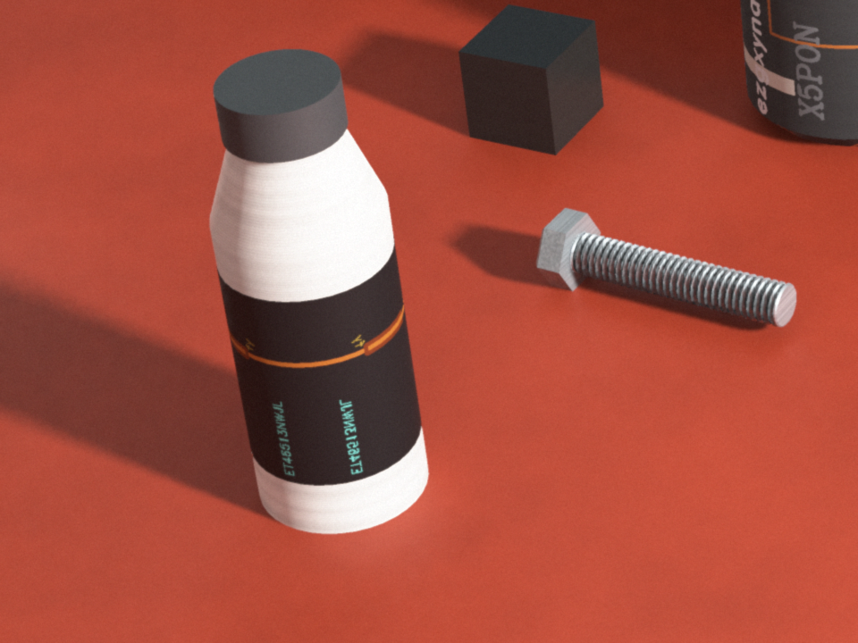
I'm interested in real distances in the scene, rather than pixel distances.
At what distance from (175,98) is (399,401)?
227mm

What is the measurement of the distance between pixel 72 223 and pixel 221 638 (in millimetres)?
200

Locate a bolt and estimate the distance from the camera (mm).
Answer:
(656,271), 871 mm

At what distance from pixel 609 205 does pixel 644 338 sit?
6.7 cm

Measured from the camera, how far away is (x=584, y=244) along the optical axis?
34.80 inches

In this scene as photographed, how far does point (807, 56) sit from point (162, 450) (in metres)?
0.213

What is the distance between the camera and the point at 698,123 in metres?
0.955

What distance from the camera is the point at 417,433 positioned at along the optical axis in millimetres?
818

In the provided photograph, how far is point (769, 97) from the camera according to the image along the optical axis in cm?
93.6

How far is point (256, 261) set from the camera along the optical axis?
77.3cm

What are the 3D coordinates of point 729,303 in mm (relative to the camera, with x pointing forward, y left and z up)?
(862, -78, 5)

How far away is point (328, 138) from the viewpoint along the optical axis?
0.765 meters

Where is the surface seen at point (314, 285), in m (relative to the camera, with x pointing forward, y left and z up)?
(0.775, 0.027, 0.008)

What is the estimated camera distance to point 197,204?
3.121 feet

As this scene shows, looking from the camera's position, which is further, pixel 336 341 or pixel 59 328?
pixel 59 328

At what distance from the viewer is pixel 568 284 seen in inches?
34.99

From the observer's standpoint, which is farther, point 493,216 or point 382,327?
point 493,216
